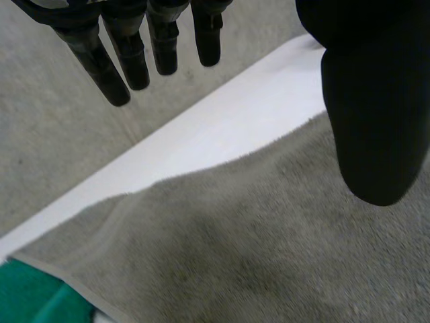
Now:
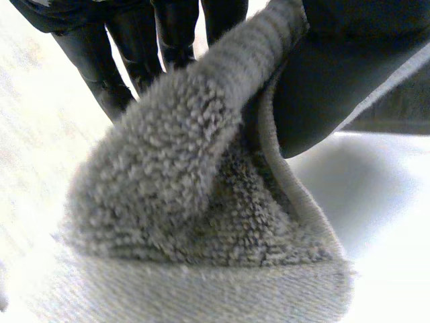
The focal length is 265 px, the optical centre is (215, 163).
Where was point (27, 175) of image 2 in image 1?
out of view
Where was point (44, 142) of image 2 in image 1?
out of view
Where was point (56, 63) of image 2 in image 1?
out of view
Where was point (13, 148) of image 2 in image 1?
out of view
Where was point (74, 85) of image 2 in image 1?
out of view
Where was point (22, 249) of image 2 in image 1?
out of view
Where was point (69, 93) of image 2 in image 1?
out of view
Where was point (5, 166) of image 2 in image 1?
out of view
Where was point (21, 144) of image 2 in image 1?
out of view
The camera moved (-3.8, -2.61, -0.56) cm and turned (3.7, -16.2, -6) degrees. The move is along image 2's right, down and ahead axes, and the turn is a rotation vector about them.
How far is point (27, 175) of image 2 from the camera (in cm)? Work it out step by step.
Same point in image 1: out of view, so can't triangulate
Depth ≈ 52.9 cm
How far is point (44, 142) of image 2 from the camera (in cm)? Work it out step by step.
Same point in image 1: out of view, so can't triangulate
Depth ≈ 53.3 cm
